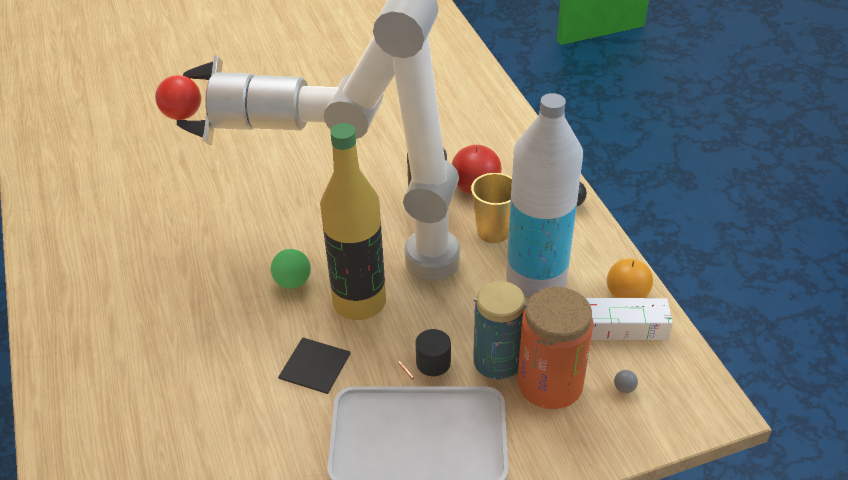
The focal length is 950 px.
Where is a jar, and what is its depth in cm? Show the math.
Pixel: (498, 329)
Edge pixels: (474, 328), (520, 331)
Apparent size = sqrt((520 - 474)^2 + (331 - 328)^2) = 46 px
Physical size ≈ 5.7 cm
Distance = focal length * physical size / apparent size = 950 * 5.7 / 46 = 117.7 cm
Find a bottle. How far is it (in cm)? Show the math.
Pixel: (352, 233)
Edge pixels: (322, 223), (380, 219)
Apparent size = sqrt((380 - 322)^2 + (223 - 219)^2) = 58 px
Physical size ≈ 7.4 cm
Distance = focal length * physical size / apparent size = 950 * 7.4 / 58 = 121.2 cm
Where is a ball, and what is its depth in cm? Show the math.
Pixel: (290, 268)
Edge pixels: (276, 282), (304, 255)
Apparent size = sqrt((304 - 276)^2 + (282 - 255)^2) = 39 px
Physical size ≈ 5.4 cm
Distance = focal length * physical size / apparent size = 950 * 5.4 / 39 = 131.5 cm
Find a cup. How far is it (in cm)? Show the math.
Pixel: (492, 213)
Edge pixels: (491, 173), (491, 242)
Apparent size = 242 - 173 = 69 px
Physical size ≈ 10.2 cm
Distance = focal length * physical size / apparent size = 950 * 10.2 / 69 = 140.4 cm
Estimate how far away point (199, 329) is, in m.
1.31
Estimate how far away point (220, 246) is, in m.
1.43
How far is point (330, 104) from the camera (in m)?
1.24
